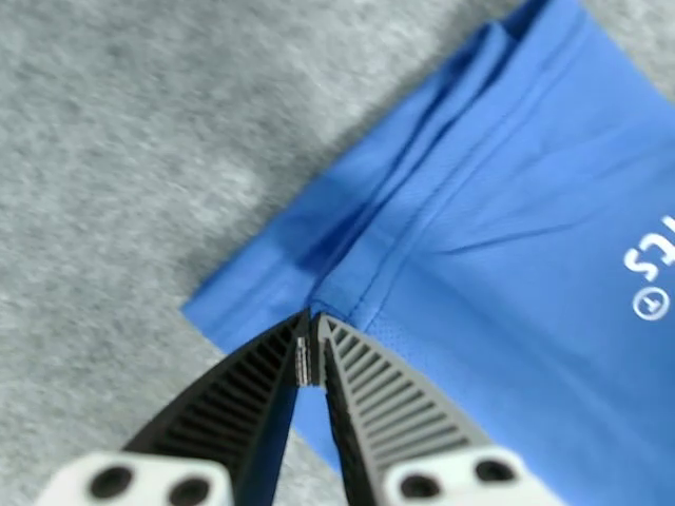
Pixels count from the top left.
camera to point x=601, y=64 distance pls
15.7 centimeters
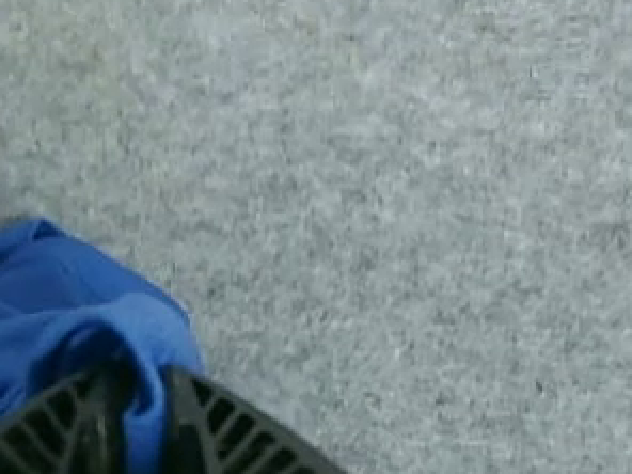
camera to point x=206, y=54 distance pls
30.4 centimeters
